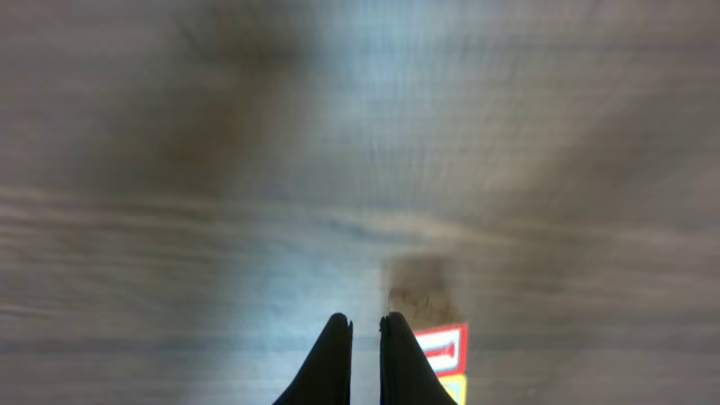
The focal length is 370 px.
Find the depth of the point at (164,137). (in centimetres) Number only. 14.5
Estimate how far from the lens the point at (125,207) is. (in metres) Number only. 0.152
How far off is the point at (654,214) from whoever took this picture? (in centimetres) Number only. 19.7
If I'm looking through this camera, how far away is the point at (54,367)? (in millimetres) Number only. 172
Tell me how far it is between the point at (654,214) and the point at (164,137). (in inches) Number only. 9.7
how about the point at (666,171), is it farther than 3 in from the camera yes
